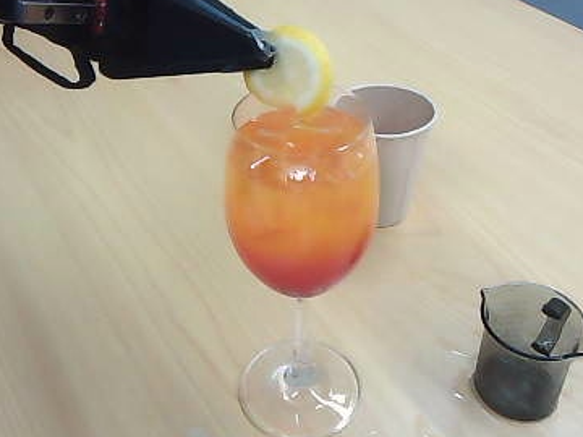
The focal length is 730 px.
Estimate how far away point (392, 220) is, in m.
0.576
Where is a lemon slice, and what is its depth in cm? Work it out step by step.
Location: (293, 68)
Endpoints: (286, 106), (296, 29)
Apparent size = sqrt((296 - 286)^2 + (106 - 29)^2) = 78 px
Physical size: about 3.8 cm
Depth = focal length * physical size / apparent size = 730 * 3.8 / 78 = 35.6 cm
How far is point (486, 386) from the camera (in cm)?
44.0
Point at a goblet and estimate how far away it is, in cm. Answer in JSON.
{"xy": [302, 217], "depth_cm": 33.0}
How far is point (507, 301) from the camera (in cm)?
43.3
